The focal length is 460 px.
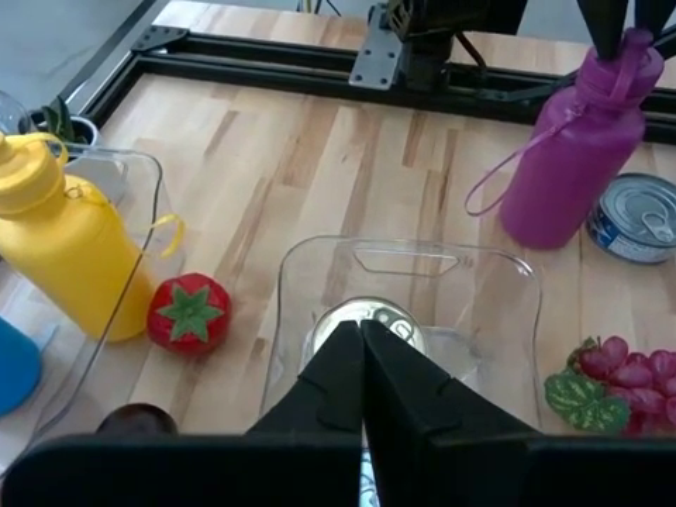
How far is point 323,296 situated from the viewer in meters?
0.410

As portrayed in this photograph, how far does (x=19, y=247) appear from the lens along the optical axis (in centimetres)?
26.9

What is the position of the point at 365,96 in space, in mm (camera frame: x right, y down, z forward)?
(33, -191, 558)

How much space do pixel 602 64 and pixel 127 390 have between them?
1.376 ft

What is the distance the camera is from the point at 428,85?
0.531 metres

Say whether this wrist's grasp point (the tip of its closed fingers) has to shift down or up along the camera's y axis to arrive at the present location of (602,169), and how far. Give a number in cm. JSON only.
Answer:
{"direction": "up", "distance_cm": 8.3}

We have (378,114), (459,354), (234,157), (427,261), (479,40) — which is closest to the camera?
(459,354)

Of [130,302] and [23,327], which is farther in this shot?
[23,327]

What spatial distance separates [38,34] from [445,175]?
2679 millimetres

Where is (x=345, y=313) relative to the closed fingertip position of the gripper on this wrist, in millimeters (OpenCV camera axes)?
(0, 26, 239)

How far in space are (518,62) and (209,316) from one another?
514 millimetres

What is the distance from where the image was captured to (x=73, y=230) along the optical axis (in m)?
0.280

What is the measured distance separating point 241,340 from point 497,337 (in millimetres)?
217

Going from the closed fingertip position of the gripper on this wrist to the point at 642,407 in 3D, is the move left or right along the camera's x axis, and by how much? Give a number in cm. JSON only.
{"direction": "right", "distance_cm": 20.2}

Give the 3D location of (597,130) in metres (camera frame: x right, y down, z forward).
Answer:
(0.183, -0.087, 0.328)

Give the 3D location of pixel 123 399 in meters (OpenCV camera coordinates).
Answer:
(-0.172, 0.117, 0.356)

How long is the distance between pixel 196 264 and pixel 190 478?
1.356ft

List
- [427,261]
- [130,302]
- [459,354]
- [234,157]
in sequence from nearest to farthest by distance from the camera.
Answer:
1. [130,302]
2. [459,354]
3. [427,261]
4. [234,157]

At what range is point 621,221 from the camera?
41.9cm

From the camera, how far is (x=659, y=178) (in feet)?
1.458

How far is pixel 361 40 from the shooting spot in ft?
2.060

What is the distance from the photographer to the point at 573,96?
1.088 feet

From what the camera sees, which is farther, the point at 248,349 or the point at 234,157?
the point at 234,157

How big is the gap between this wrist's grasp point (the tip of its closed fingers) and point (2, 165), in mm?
245

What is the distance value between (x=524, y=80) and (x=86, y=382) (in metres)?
0.569

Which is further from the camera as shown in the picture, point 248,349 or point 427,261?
point 427,261

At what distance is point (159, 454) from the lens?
1.34 inches
